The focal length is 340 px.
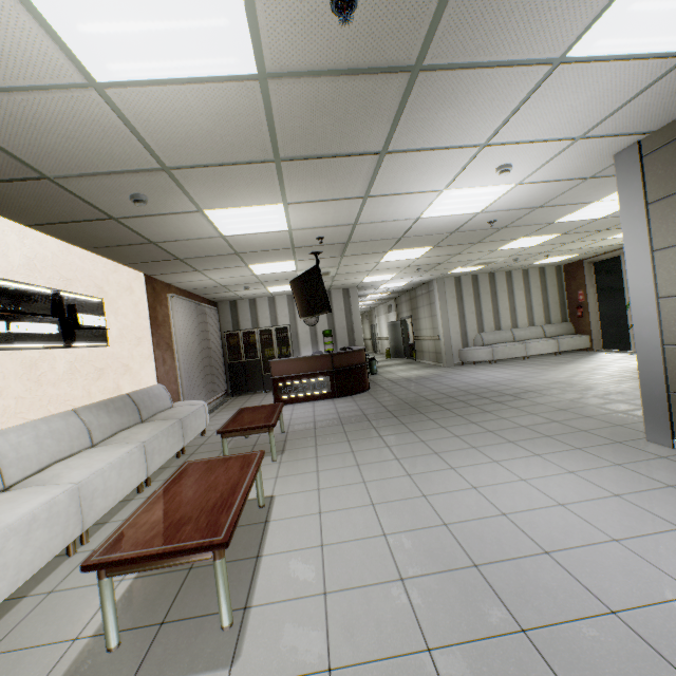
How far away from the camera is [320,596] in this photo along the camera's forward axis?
6.98 ft

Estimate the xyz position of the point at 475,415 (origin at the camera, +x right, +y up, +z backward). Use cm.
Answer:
(233, -131, -572)

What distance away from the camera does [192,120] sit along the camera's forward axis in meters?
2.46

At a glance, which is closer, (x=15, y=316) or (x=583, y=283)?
(x=15, y=316)

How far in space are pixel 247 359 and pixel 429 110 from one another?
9.82 m

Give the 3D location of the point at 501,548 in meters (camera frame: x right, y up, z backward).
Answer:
(1.14, -1.47, -2.37)

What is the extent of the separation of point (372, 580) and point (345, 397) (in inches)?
259

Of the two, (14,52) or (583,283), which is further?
(583,283)

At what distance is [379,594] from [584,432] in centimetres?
372

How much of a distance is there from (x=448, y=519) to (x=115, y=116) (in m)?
3.91

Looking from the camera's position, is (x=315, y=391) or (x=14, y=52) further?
(x=315, y=391)

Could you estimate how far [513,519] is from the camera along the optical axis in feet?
8.83

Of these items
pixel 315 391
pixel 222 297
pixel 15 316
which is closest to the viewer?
pixel 15 316

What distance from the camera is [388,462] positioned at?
4160 mm

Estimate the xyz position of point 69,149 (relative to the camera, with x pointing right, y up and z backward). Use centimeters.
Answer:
(-208, 146, -261)

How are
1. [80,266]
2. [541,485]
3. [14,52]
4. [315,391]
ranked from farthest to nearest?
[315,391] > [80,266] > [541,485] > [14,52]

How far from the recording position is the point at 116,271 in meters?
5.73

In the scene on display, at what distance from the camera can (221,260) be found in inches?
251

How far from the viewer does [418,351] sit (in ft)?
51.0

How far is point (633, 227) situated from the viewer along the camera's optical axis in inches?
147

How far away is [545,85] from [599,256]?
37.2ft

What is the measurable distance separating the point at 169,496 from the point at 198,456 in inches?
114

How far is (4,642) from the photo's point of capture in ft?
6.75
